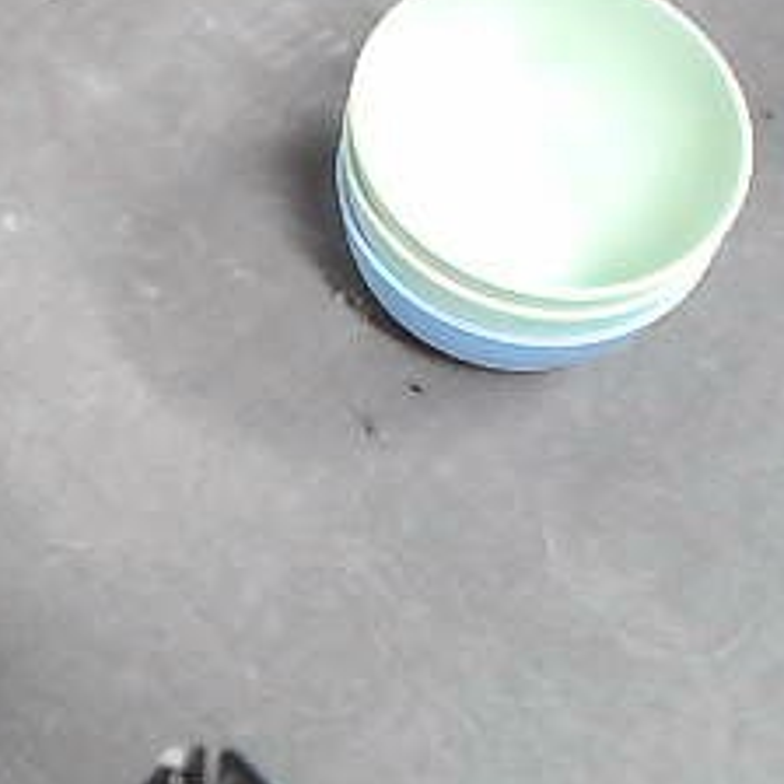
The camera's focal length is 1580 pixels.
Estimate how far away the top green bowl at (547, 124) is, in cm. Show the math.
Real size: about 14.0 cm
Edge pixels: (351, 91), (745, 170)
Apparent size = sqrt((745 - 351)^2 + (170 - 91)^2) = 402 px
Depth = focal length * real size / apparent size = 1580 * 14.0 / 402 = 55.0 cm
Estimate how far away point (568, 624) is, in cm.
54.9
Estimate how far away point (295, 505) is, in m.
0.566
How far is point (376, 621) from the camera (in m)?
0.547
